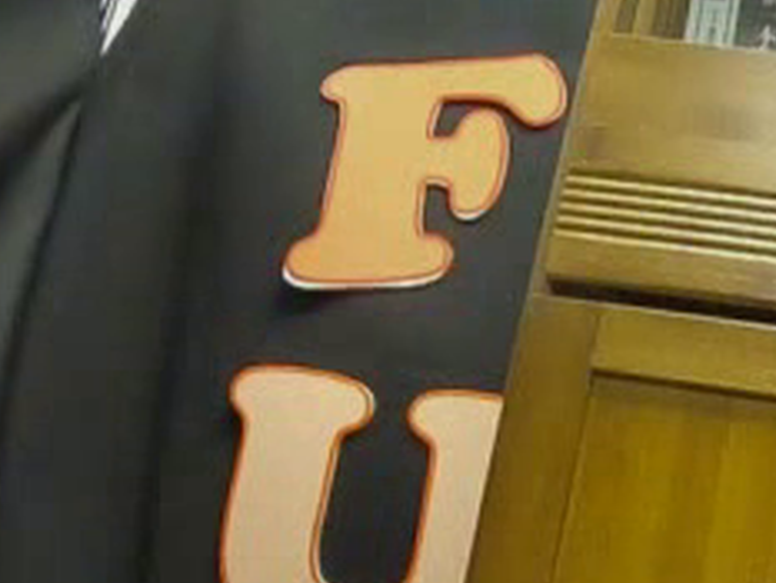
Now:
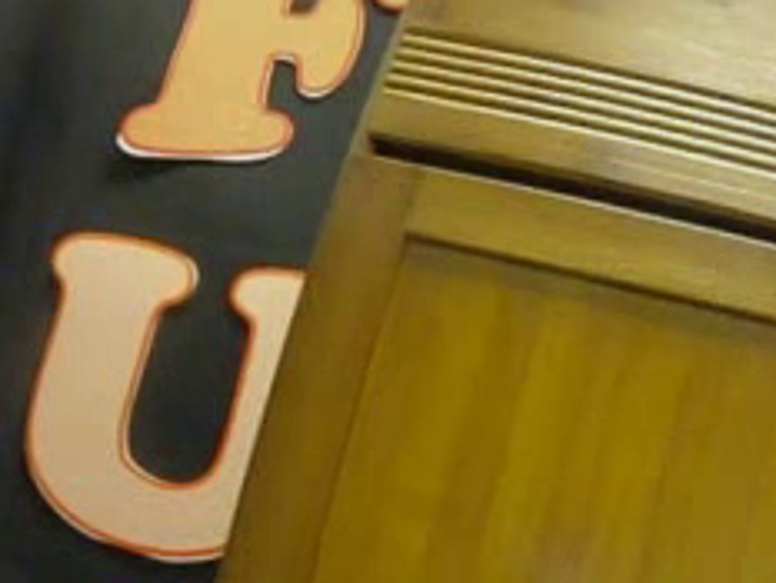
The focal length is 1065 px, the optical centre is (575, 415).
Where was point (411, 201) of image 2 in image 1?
[593, 338]
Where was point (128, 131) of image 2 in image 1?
[291, 263]
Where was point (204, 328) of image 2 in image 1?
[386, 451]
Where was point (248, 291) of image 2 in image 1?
[425, 414]
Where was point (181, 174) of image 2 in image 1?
[348, 303]
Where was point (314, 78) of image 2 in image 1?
[467, 200]
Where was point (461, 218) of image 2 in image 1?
[642, 350]
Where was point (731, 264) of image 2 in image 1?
out of view
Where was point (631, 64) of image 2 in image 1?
out of view
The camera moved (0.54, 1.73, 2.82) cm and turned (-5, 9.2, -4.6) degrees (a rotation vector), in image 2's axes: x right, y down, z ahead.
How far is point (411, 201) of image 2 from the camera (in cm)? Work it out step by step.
In image 1: (593, 338)
Lens distortion: too large to triangulate
Estimated depth ≈ 42.1 cm
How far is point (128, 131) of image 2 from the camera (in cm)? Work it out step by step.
In image 1: (291, 263)
Lens distortion: too large to triangulate
Estimated depth ≈ 94.8 cm
